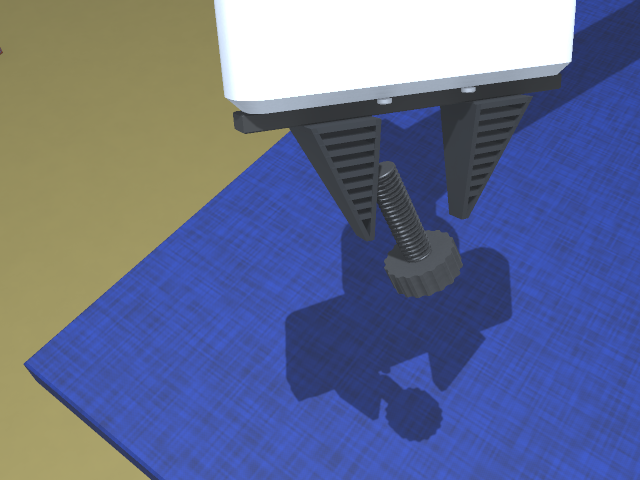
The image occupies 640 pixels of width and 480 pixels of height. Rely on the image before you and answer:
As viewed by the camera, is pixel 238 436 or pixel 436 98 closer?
pixel 436 98

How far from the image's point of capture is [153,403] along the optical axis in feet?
1.327

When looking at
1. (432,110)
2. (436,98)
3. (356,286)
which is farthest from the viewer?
(432,110)

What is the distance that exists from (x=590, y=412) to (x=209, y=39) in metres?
1.902

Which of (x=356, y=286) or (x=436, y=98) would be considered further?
(x=356, y=286)

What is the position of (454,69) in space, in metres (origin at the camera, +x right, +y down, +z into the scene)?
(0.045, -0.057, 0.214)

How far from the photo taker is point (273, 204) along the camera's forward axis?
511 millimetres

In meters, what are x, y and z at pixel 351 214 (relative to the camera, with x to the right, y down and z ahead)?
(0.011, -0.009, 0.224)

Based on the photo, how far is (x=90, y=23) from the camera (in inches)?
83.57

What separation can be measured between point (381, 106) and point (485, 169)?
0.052 m

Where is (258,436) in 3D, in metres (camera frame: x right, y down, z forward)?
(-0.038, 0.121, 0.391)

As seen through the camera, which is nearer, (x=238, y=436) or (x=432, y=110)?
(x=238, y=436)

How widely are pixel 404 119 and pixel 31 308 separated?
1.136 meters

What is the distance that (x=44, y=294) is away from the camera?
1.438m

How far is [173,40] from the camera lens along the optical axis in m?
2.059

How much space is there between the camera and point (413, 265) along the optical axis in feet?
0.793

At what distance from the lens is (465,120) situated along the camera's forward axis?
0.231 metres

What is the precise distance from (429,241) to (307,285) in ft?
0.723

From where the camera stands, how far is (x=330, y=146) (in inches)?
8.39

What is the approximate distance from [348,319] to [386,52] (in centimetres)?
26.8

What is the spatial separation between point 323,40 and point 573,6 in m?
0.101

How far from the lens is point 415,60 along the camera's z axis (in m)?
0.207

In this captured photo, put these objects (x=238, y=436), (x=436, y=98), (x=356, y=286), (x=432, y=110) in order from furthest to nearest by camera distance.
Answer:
(x=432, y=110) → (x=356, y=286) → (x=238, y=436) → (x=436, y=98)
